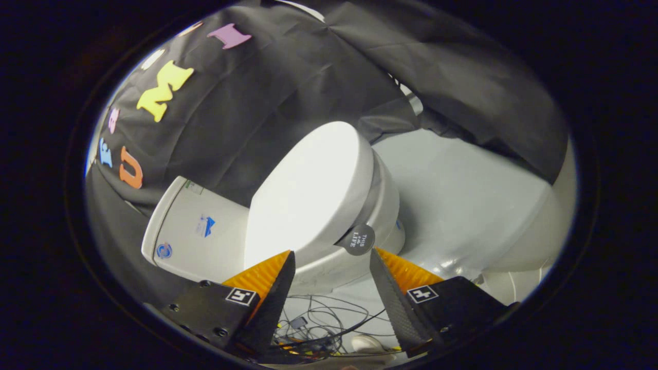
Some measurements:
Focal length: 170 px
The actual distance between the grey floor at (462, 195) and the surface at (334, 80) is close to 89.2cm.
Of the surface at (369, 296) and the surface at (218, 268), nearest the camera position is the surface at (218, 268).
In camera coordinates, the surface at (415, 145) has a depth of 76.7cm.
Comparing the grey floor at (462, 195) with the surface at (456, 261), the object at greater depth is the grey floor at (462, 195).
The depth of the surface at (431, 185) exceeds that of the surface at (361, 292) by 10.9cm.
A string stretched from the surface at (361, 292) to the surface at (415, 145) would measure 81.5cm.
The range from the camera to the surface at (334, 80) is 73.6cm.
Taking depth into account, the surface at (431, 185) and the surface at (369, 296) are 53.1cm apart.
